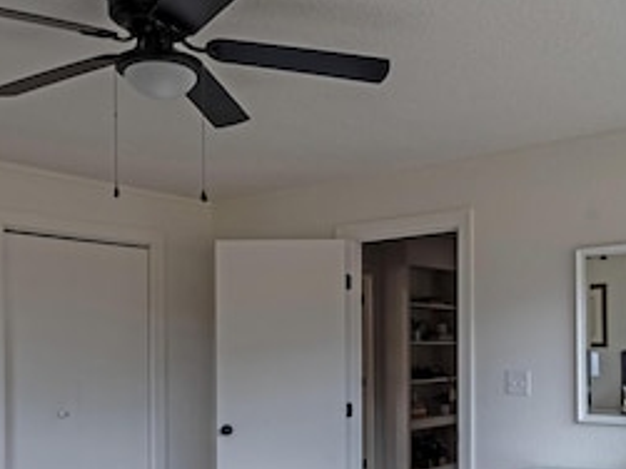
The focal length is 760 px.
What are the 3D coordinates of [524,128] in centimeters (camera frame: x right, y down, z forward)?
(92, -45, 329)

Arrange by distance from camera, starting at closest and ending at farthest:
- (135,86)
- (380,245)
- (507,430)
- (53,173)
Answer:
1. (135,86)
2. (507,430)
3. (53,173)
4. (380,245)

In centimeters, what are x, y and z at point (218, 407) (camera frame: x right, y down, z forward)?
(-52, 98, 422)

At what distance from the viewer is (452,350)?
6.62 m

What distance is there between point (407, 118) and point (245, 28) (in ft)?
3.30

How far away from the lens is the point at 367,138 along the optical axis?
138 inches

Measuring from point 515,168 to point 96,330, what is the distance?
2.48 m

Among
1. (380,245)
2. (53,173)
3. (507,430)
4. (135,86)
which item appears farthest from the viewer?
(380,245)

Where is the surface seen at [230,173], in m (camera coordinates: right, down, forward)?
(-0.43, -0.31, 4.29)

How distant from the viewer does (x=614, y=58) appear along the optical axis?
8.21ft

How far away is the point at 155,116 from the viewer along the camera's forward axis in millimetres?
3268

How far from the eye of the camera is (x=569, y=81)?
2.71m

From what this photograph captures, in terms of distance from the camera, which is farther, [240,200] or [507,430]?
[240,200]

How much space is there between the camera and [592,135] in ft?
11.0

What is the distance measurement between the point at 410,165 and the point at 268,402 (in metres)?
1.51

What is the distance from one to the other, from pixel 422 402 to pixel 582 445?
10.1 feet

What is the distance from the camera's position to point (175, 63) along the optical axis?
6.57ft

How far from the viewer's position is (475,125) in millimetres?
3283

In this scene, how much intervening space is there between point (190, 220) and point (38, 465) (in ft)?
5.64

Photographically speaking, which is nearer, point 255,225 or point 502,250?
point 502,250

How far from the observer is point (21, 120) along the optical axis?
3.40 meters

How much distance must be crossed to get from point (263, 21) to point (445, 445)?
4.87 meters

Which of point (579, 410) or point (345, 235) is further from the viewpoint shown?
point (345, 235)
